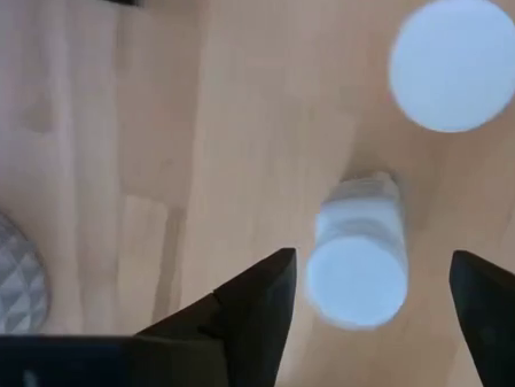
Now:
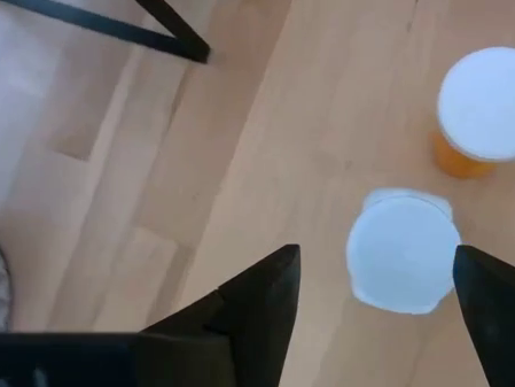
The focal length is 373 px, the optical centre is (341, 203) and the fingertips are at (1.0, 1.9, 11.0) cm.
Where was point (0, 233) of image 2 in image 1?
[6, 210]
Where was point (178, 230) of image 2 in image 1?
[165, 193]
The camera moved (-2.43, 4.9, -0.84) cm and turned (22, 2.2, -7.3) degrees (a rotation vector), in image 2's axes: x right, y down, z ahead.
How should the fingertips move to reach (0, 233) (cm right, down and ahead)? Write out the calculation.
Match in image 1: (6, 210)
Lens distortion: small
Without the rotation = (6, 210) rotated by (-22, -2.2, 7.3) degrees = (-51, 314)
Shift in y = 314 - 233 = 81 px
Pixels from centre = 314 - 203 = 111 px
Depth = (focal length · move down - pixels from centre · move ahead) / shift = (373 · 4.9 - 111 · (-0.84)) / 81 = (1827.7 - (-93.24)) / 81 = 1920.94 / 81 = 23.7 cm
Right of the camera ≈ -22.0 cm
Down from the camera ≈ 1.9 cm
From the fingertips = (right, down, depth) - fingertips = (-22.0, 1.9, 23.7) - (1.0, 1.9, 11.0) = (-23.0, 0.0, 12.7) cm
Between the fingers? no
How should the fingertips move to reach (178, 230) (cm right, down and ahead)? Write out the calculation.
Match in image 1: (165, 193)
Lens distortion: small
Without the rotation = (165, 193) rotated by (-22, -2.2, 7.3) degrees = (130, 317)
Shift in y = 317 - 230 = 87 px
Pixels from centre = 317 - 203 = 114 px
Depth = (focal length · move down - pixels from centre · move ahead) / shift = (373 · 4.9 - 114 · (-0.84)) / 87 = (1827.7 - (-95.76)) / 87 = 1923.46 / 87 = 22.1 cm
Right of the camera = (x - centre x) · depth / focal length = (178 - 341) · 22.1 / 373 = -9.7 cm
Down from the camera = (y - centre y) · depth / focal length = (230 - 203) · 22.1 / 373 = 1.6 cm
From the fingertips = (right, down, depth) - fingertips = (-9.7, 1.6, 22.1) - (1.0, 1.9, 11.0) = (-10.7, -0.3, 11.1) cm
Between the fingers? no
